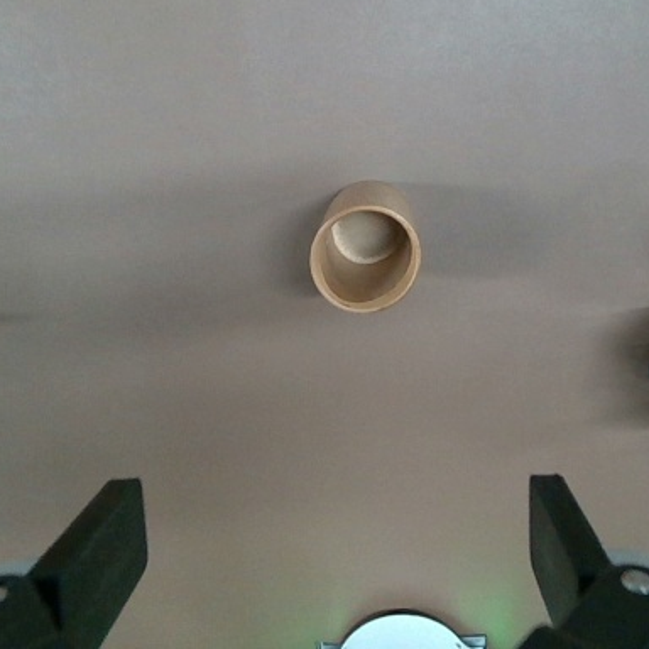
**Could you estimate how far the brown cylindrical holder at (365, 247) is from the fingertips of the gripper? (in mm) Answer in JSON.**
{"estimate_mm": 423}

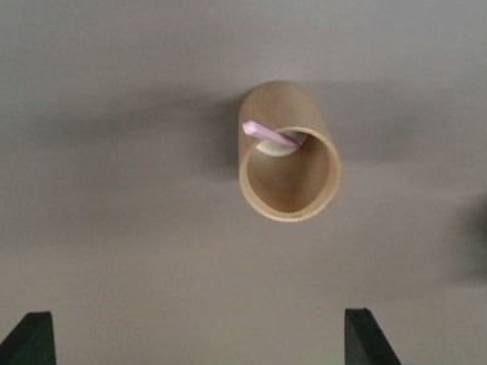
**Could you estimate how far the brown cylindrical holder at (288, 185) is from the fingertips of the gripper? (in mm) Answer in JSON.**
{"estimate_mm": 275}

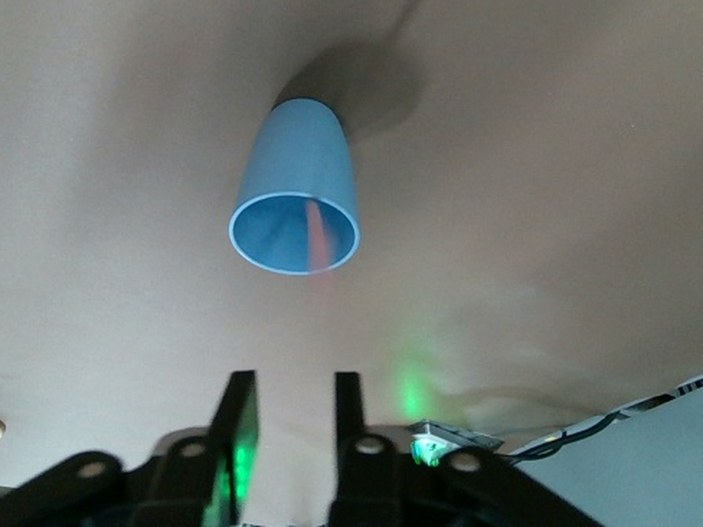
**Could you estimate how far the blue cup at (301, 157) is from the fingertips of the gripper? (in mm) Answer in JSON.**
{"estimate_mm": 178}

